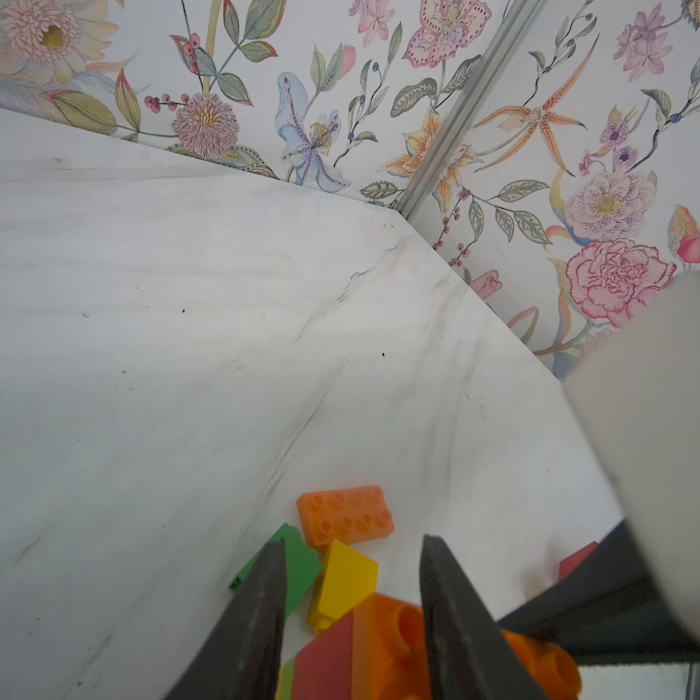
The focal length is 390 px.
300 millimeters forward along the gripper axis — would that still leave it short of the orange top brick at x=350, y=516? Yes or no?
no
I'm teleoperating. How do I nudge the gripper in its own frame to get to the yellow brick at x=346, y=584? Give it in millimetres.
5 millimeters to the left, 122 millimeters down and 74 millimeters forward.
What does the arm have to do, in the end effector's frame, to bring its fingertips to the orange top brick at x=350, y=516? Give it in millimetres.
Shift 3 millimeters to the left, 118 millimeters down and 114 millimeters forward.
